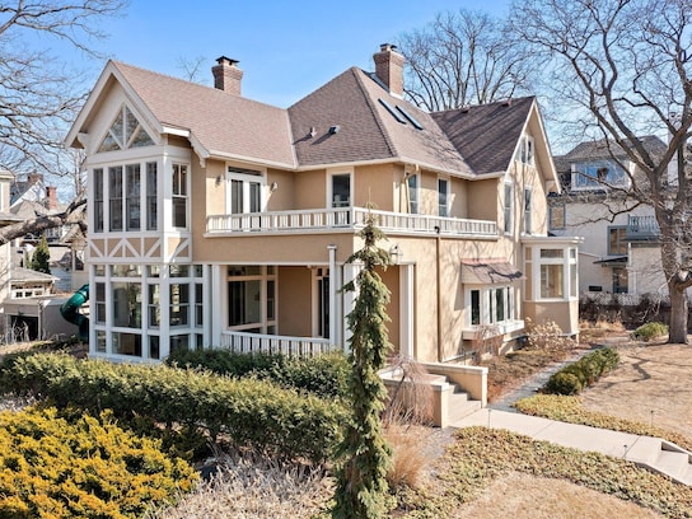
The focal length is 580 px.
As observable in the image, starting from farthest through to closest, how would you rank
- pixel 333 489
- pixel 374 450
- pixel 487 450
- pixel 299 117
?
1. pixel 299 117
2. pixel 487 450
3. pixel 333 489
4. pixel 374 450

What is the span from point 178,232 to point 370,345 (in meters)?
11.2

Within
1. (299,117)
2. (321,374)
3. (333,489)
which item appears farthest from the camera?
(299,117)

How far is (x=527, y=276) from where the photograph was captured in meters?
23.8

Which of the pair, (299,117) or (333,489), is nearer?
(333,489)

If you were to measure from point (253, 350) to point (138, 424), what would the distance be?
5025 millimetres

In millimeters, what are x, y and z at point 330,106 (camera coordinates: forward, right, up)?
(22148, -615, 5880)

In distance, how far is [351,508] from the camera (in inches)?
282

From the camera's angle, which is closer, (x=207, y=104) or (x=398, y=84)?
(x=207, y=104)

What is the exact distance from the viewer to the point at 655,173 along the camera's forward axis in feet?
77.2

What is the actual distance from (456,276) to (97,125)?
12369mm

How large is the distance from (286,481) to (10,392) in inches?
345

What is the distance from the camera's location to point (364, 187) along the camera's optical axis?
19083mm

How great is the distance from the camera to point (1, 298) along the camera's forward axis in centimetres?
2814

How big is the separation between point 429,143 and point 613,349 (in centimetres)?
991

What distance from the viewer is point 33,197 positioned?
2041 inches

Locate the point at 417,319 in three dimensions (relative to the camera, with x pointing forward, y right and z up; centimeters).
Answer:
(1656, 205, -173)

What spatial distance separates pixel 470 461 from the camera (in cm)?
1031

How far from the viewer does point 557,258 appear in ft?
77.4

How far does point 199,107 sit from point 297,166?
3.70 m

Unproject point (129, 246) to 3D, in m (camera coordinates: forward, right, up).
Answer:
(17.22, -6.53, 0.40)

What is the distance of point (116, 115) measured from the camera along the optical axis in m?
17.4

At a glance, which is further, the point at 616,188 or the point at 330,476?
the point at 616,188
